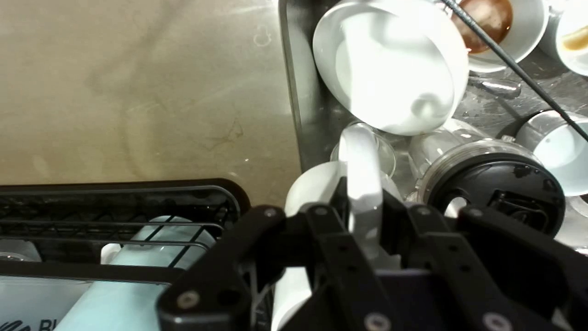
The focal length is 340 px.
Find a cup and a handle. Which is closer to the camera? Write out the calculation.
Cup: at (392, 72), depth ≈ 35.1 cm
Handle: at (358, 145), depth ≈ 15.6 cm
Depths: 15.6 < 35.1
Answer: handle
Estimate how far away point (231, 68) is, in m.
0.27
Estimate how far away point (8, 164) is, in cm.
36.8
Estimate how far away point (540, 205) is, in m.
0.25
